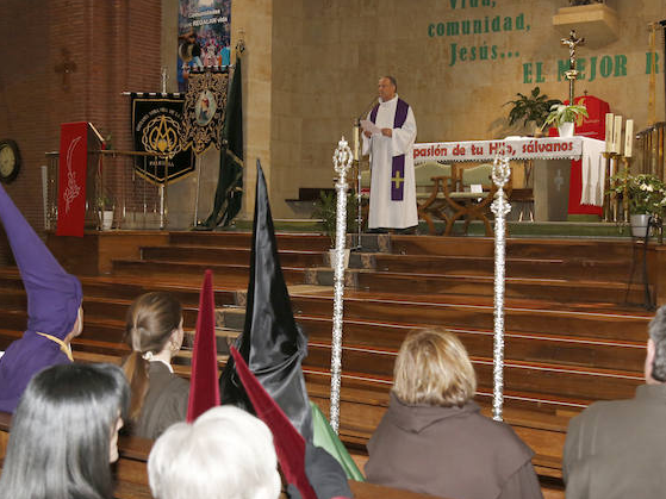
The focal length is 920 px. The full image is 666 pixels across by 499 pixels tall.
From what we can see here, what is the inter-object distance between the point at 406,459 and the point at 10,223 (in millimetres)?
1830

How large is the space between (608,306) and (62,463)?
5.42 m

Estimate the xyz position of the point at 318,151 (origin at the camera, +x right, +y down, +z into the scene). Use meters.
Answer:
(-0.23, -1.55, 14.60)

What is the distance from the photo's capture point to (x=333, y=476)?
6.55 feet

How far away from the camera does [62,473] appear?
1918 mm

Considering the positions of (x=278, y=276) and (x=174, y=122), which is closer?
(x=278, y=276)

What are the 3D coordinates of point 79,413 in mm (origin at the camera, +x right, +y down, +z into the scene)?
(-534, 346, 1946)

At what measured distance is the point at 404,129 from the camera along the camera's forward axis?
30.6ft

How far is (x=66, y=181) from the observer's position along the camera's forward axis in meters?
10.7

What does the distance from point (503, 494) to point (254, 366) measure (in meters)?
0.84

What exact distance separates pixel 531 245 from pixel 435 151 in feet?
6.39

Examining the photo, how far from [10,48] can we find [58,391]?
12.7m

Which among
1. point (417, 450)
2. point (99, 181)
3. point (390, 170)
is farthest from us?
point (99, 181)

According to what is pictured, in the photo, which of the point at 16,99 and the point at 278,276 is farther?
the point at 16,99

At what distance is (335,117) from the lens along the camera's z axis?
14608mm

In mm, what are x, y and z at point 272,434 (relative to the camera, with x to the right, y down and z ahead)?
(-127, 386, 1925)

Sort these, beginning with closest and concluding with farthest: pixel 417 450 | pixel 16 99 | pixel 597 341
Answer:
pixel 417 450 < pixel 597 341 < pixel 16 99

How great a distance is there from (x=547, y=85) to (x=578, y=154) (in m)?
4.49

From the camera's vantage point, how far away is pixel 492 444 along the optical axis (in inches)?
103

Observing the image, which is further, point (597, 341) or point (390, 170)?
point (390, 170)

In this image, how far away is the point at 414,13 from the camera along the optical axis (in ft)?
46.5

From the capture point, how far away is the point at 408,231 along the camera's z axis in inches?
377

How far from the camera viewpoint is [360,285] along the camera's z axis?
26.7ft
